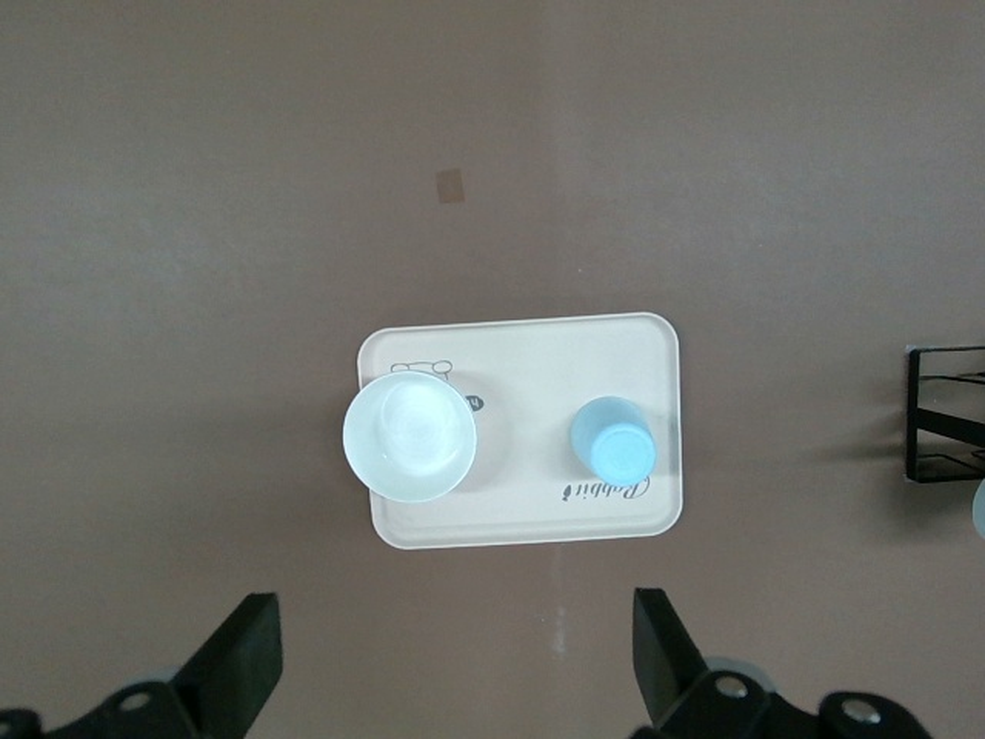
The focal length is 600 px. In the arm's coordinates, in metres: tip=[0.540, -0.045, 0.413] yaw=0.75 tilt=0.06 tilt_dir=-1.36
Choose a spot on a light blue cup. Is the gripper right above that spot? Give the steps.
Light blue cup: at (613, 445)
Going straight down, the gripper lands at: (501, 378)
Error right in the image ≈ 0.094 m
Error up in the image ≈ -0.045 m
Image right, in the arm's axes = (cos(yaw), sin(yaw)) = (cos(0.75), sin(0.75)) = (0.732, 0.682)
Image up, in the arm's axes = (-sin(yaw), cos(yaw)) = (-0.682, 0.732)
Move = error right × image right + error up × image up = 0.094 × (0.732, 0.682) + (-0.045) × (-0.682, 0.732) = (0.099, 0.031) m
Goal = tip + move = (0.540, -0.045) + (0.099, 0.031) = (0.639, -0.014) m
Length of the move = √(0.099² + 0.031²) = 0.104 m
Lined up (within 0.02 m)? 0.104 ≥ 0.02, so no
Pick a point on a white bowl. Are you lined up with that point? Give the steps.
White bowl: at (408, 430)
Going straight down, the gripper lands at: (501, 378)
Error right in the image ≈ -0.090 m
Error up in the image ≈ -0.046 m
Image right, in the arm's axes = (cos(yaw), sin(yaw)) = (cos(0.75), sin(0.75)) = (0.732, 0.682)
Image up, in the arm's axes = (-sin(yaw), cos(yaw)) = (-0.682, 0.732)
Move = error right × image right + error up × image up = -0.090 × (0.732, 0.682) + (-0.046) × (-0.682, 0.732) = (-0.035, -0.095) m
Goal = tip + move = (0.540, -0.045) + (-0.035, -0.095) = (0.505, -0.140) m
Length of the move = √((-0.035)² + (-0.095)²) = 0.101 m
Lined up (within 0.02 m)? 0.101 ≥ 0.02, so no
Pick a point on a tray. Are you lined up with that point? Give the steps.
Tray: at (525, 373)
Going straight down, the gripper lands at: (501, 378)
Error right in the image ≈ 0.023 m
Error up in the image ≈ 0.004 m
Image right, in the arm's axes = (cos(yaw), sin(yaw)) = (cos(0.75), sin(0.75)) = (0.732, 0.682)
Image up, in the arm's axes = (-sin(yaw), cos(yaw)) = (-0.682, 0.732)
Move = error right × image right + error up × image up = 0.023 × (0.732, 0.682) + 0.004 × (-0.682, 0.732) = (0.014, 0.019) m
Goal = tip + move = (0.540, -0.045) + (0.014, 0.019) = (0.554, -0.026) m
Length of the move = √(0.014² + 0.019²) = 0.024 m
Lined up (within 0.02 m)? 0.024 ≥ 0.02, so no
